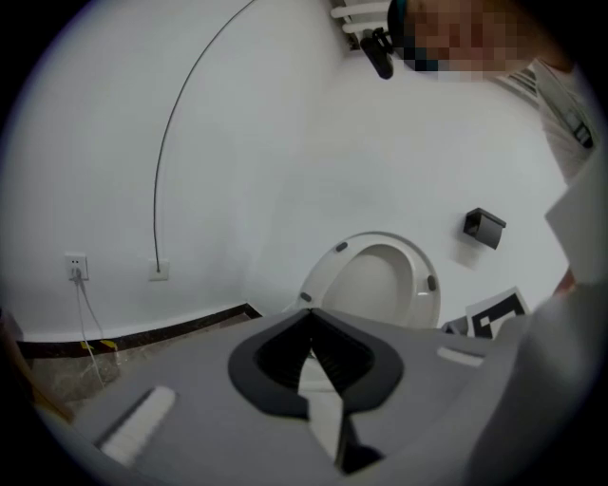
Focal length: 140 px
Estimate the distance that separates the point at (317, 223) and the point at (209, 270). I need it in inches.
24.3 in
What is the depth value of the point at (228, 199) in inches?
25.1 in
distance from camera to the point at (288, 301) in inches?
30.8 in
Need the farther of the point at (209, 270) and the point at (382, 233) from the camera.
the point at (209, 270)
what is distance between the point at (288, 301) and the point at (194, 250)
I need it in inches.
22.0 in
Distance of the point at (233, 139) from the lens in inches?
20.8 in
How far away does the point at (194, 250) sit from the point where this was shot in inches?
22.2 in
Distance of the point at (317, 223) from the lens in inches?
29.6 in
